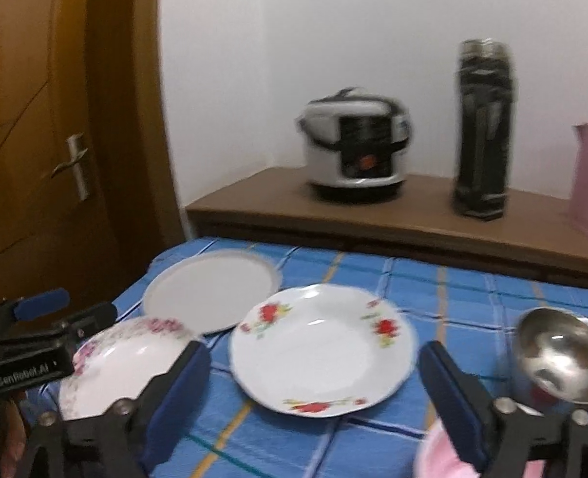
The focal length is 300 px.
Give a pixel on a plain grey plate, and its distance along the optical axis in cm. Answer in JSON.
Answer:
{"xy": [210, 292], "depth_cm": 40.5}

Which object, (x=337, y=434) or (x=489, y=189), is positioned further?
(x=489, y=189)

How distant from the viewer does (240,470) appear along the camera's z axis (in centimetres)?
17.4

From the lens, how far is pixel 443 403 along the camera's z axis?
0.078 metres

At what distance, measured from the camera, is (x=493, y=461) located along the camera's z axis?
1.66 inches

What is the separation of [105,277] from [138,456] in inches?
29.74

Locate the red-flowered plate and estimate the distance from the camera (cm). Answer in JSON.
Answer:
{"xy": [322, 351], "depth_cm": 28.8}

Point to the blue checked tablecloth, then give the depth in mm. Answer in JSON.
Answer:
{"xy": [322, 468], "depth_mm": 173}

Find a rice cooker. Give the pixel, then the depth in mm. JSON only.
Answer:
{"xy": [356, 146], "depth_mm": 502}

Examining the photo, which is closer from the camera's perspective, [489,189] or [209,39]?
[489,189]

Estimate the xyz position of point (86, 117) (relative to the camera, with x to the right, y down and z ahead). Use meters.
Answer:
(-0.497, -0.300, 0.542)

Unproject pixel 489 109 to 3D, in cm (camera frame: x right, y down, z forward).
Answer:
(31.1, -21.9, 37.5)

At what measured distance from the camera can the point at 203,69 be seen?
1.990ft

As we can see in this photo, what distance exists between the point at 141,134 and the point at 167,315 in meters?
0.357

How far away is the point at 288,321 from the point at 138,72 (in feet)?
1.725

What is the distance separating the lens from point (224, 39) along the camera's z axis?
2.105ft

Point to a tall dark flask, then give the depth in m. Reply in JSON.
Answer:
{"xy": [483, 131], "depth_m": 0.393}

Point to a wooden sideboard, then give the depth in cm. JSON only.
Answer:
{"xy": [420, 219], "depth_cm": 47.7}

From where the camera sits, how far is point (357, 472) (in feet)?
0.543

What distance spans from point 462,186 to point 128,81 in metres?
0.669

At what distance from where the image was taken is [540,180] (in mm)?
608

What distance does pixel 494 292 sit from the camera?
1.115 ft
